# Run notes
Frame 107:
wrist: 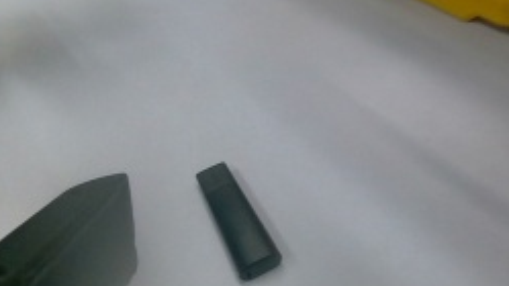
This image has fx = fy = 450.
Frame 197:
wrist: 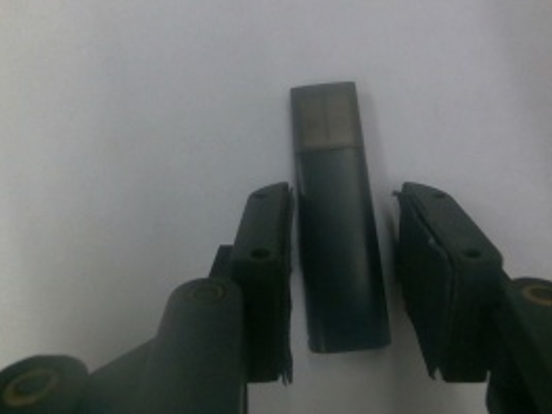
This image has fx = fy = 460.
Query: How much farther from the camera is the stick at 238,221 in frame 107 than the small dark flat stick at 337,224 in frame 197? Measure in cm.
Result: 10.2
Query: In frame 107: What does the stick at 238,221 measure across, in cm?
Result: 1.7
